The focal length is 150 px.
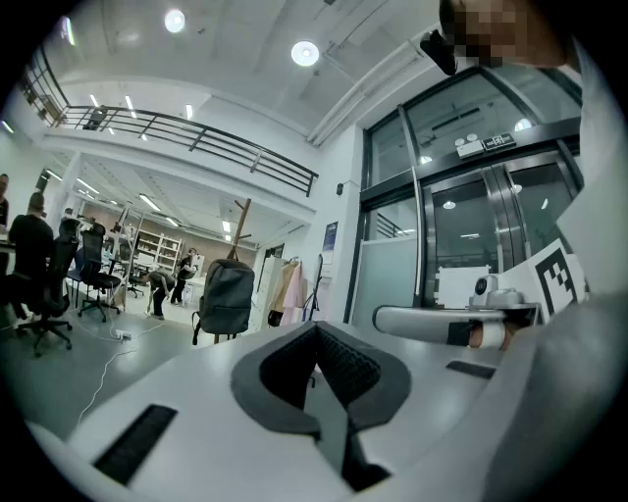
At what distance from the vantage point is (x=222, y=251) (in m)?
6.141

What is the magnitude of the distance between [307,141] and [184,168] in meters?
3.055

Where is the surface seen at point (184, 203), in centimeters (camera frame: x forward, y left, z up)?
(343.1, 377.4, 136.3)

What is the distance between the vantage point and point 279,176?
2973 mm

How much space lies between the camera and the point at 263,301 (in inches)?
119.85

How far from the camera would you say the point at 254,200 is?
8.165ft

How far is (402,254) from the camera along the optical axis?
1.605 meters

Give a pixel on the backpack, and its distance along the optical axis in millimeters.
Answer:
(226, 297), 767 millimeters

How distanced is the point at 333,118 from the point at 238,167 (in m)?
2.452

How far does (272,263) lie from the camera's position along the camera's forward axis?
123.37 inches

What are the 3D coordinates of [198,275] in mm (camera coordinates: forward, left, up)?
(5088, 4667, -1021)

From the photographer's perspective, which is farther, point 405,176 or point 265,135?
point 265,135

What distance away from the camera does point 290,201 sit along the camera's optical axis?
283.1cm

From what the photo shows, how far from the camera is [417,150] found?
1.614 metres

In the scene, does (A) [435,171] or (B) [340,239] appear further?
(B) [340,239]

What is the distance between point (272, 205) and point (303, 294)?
1.698 metres

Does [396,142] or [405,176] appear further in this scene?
[396,142]

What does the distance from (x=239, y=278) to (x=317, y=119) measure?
450.7 cm
